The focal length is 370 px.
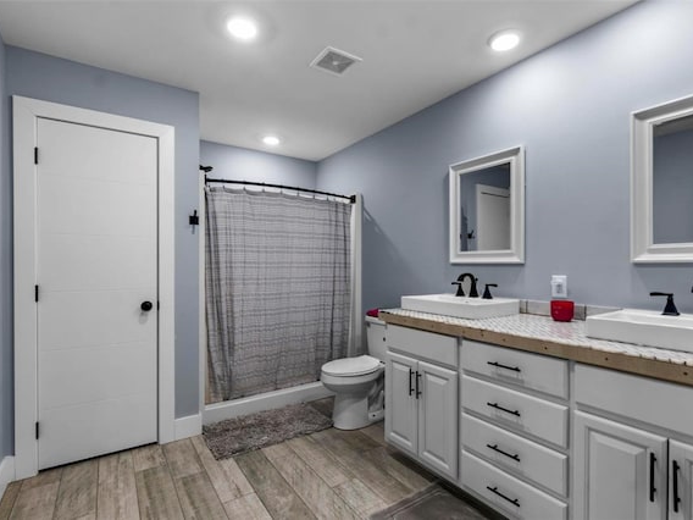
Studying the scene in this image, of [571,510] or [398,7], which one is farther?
[398,7]

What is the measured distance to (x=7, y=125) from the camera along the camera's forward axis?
2.12 meters

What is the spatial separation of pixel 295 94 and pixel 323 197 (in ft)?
4.17

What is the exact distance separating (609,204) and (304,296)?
7.52ft

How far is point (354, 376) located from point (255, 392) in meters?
0.94

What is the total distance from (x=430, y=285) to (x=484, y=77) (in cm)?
146

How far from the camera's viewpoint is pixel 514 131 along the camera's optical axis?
7.16ft

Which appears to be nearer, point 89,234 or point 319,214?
point 89,234

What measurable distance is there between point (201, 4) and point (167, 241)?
4.59 ft

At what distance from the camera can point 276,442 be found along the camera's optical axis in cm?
246

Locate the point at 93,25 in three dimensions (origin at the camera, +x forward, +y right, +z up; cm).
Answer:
(195, -128, 119)

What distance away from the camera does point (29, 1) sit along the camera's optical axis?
70.4 inches

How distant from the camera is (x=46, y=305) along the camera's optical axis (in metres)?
2.21

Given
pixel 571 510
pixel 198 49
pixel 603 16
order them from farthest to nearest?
pixel 198 49 > pixel 603 16 > pixel 571 510

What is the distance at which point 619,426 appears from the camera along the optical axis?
120cm

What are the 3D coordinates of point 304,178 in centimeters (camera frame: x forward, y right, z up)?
(431, -48, 93)

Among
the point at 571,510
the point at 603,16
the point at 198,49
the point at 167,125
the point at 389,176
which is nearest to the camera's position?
the point at 571,510

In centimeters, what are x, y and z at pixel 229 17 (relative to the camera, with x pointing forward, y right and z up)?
(186, -57, 119)

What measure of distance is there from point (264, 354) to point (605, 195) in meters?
2.55

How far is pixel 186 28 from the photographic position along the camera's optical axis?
1.96m

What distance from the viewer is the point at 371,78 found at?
7.95ft

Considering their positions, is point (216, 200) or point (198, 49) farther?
point (216, 200)

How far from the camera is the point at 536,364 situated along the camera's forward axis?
1449 mm
